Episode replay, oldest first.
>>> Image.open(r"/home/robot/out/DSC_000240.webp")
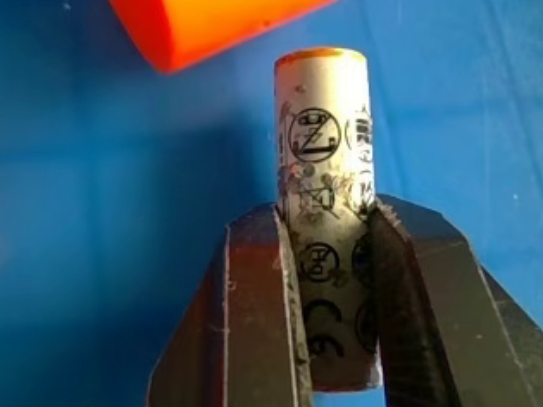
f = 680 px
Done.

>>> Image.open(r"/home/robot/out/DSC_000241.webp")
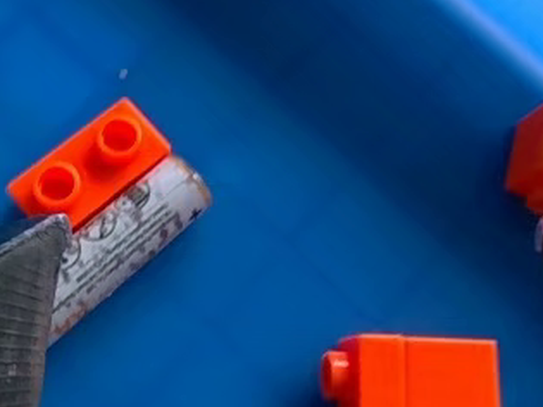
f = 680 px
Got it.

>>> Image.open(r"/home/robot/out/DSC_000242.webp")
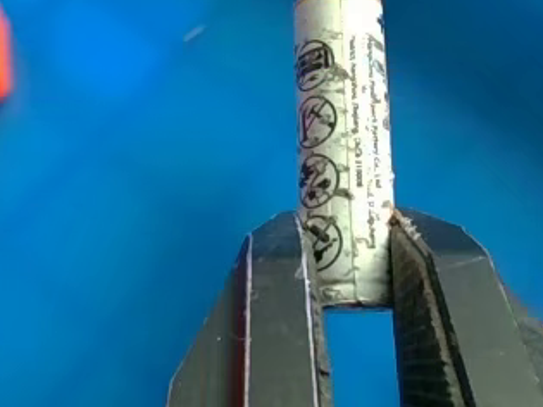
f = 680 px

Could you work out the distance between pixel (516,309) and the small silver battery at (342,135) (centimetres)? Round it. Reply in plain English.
Measured point to point, pixel (516,309) and the small silver battery at (342,135) are 4 centimetres apart.

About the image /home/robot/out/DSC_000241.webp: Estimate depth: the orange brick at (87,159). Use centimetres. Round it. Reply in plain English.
The camera sees the orange brick at (87,159) at a depth of 14 centimetres.

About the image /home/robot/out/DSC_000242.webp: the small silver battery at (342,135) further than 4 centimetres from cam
yes

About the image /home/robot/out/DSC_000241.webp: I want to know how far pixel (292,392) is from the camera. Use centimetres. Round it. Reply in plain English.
The z-distance from the camera to pixel (292,392) is 15 centimetres.

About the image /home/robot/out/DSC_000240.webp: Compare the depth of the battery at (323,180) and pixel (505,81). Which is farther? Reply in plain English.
Between the battery at (323,180) and pixel (505,81), the more distant from the lens is pixel (505,81).

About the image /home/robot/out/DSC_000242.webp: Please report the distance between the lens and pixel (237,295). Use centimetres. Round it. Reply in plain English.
Pixel (237,295) appears at a camera distance of 8 centimetres.

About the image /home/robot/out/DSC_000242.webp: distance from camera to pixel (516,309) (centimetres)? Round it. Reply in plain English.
The distance between the lens and pixel (516,309) is 7 centimetres.

